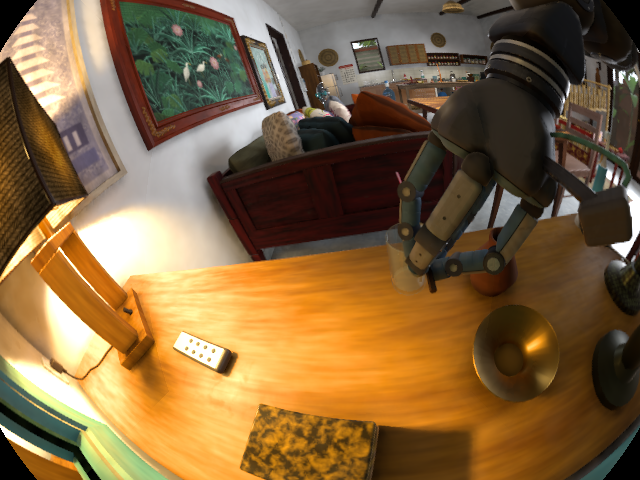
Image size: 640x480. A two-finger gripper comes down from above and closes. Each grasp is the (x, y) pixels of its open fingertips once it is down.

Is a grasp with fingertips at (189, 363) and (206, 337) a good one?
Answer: Yes

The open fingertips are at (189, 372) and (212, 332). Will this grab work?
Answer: Yes

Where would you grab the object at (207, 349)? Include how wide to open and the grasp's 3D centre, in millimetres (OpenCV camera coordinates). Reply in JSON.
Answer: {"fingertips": [[193, 367], [210, 337]], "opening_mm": 62, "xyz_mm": [-193, 184, 298]}

